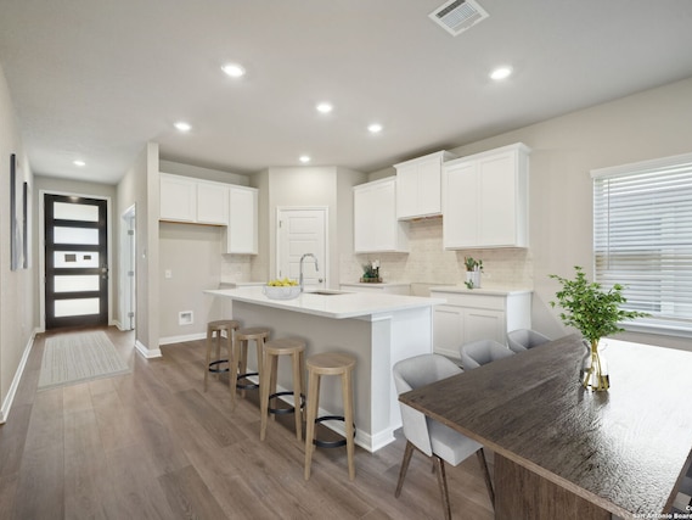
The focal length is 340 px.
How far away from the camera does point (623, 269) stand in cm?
324

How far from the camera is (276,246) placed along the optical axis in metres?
5.41

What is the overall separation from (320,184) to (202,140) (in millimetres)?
1814

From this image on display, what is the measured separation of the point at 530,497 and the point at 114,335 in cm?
631

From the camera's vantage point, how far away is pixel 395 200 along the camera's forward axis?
500cm

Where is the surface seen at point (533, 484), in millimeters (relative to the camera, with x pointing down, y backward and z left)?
(770, -1177, -644)

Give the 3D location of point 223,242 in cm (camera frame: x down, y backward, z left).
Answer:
(-28, -569, 203)

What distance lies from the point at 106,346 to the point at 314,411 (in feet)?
14.3

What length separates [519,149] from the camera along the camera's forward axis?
3.71 metres

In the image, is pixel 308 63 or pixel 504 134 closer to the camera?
pixel 308 63

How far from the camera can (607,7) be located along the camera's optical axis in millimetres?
2059

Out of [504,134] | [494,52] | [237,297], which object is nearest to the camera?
[494,52]

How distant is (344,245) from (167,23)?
369 cm

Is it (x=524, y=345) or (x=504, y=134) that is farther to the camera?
(x=504, y=134)

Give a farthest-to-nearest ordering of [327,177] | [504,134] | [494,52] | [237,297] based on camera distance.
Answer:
1. [327,177]
2. [504,134]
3. [237,297]
4. [494,52]

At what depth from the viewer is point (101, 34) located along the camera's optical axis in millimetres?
2324

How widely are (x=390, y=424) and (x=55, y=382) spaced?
3.44 metres

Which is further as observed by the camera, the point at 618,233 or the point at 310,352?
the point at 618,233

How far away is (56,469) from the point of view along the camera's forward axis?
2.07 m

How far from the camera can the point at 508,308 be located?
11.6ft

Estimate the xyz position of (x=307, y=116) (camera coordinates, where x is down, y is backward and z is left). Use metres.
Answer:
(-1.50, -3.60, 0.41)

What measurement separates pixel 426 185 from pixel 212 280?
3.69 meters

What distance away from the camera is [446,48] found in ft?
8.06
